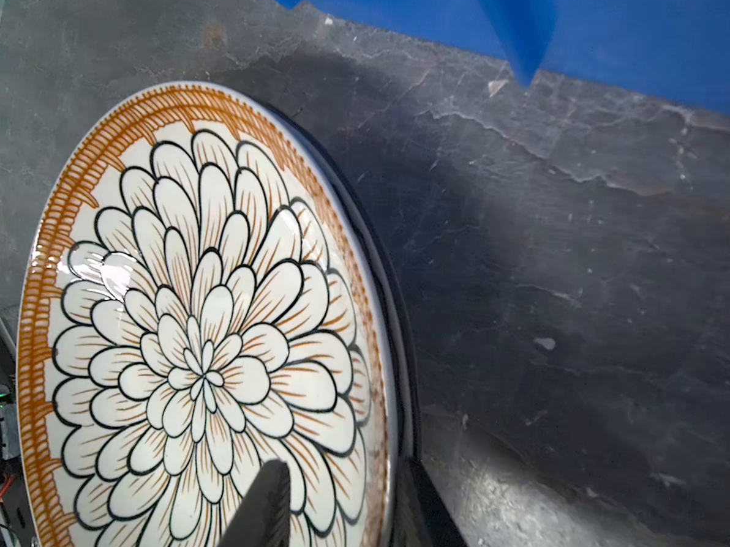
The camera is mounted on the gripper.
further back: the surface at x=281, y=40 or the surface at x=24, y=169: the surface at x=24, y=169
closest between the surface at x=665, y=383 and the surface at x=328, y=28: the surface at x=665, y=383
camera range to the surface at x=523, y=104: 12.8 cm
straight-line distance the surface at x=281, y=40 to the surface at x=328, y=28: 2.6 cm
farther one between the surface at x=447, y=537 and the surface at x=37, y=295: the surface at x=37, y=295
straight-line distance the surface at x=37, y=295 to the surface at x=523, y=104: 22.8 cm
